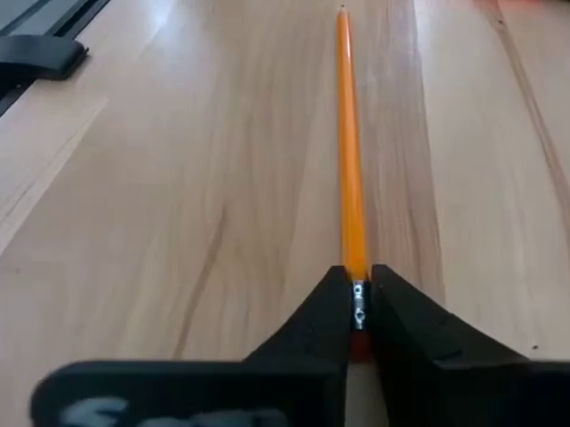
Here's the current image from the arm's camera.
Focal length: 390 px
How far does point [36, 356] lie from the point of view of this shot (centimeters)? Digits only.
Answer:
9.4
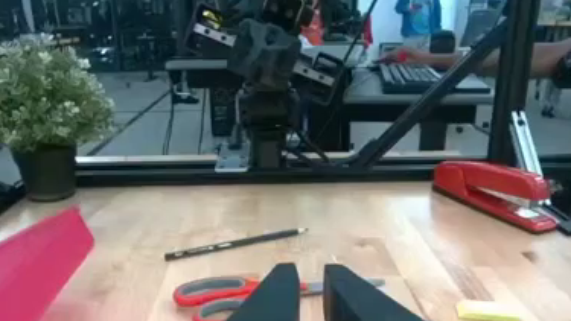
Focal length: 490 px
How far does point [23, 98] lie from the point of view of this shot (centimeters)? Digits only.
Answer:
59.8
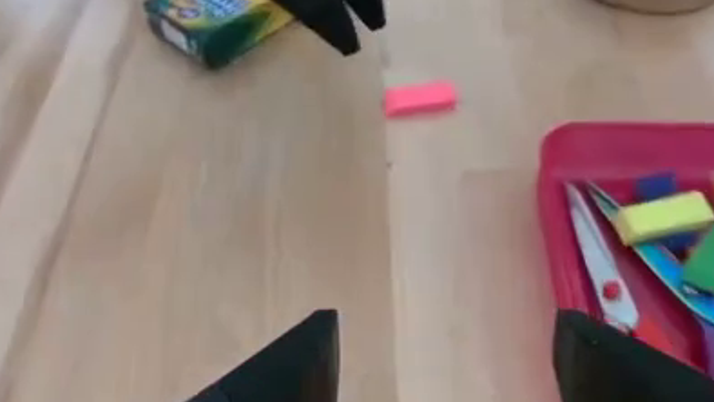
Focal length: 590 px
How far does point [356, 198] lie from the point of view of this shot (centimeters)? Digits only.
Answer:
35.3
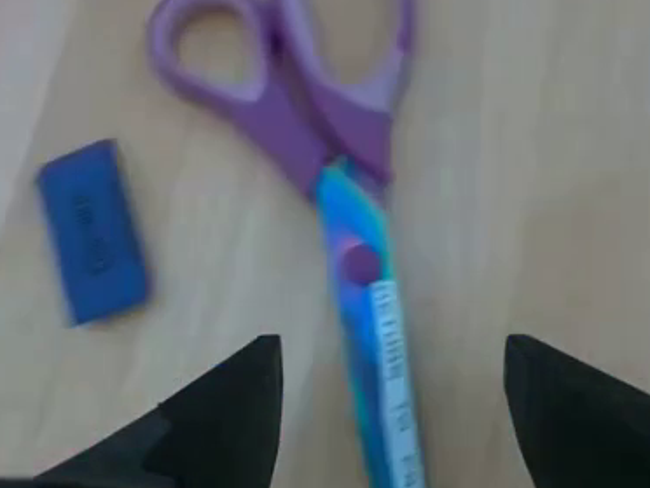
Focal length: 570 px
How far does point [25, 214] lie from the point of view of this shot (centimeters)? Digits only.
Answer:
16.0
